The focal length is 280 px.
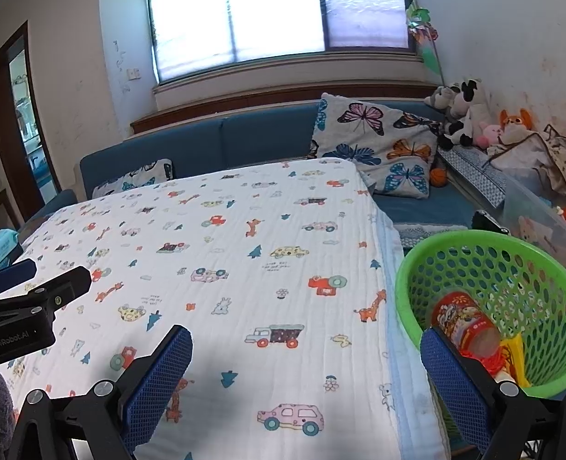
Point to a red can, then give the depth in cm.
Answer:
(464,319), 30.4 cm

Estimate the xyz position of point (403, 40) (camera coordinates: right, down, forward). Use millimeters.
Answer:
(870, -1472, 1665)

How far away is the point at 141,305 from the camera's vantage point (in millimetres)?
331

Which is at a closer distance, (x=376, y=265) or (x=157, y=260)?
(x=376, y=265)

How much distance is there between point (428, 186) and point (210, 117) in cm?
119.5

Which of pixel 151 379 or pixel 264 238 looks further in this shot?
pixel 264 238

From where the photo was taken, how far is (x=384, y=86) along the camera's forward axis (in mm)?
1456

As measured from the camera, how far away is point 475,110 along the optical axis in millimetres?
976

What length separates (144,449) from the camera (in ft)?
0.55

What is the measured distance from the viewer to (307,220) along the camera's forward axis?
1.467 ft

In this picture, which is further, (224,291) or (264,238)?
(264,238)

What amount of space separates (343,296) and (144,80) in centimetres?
223.0

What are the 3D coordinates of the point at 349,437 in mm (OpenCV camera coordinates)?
(47, 156, 168)

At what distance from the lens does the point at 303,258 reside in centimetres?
36.4

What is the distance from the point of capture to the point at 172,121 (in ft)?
5.43

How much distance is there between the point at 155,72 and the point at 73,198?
1.18 meters

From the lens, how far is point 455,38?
109.3 cm

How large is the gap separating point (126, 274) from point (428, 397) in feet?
1.41
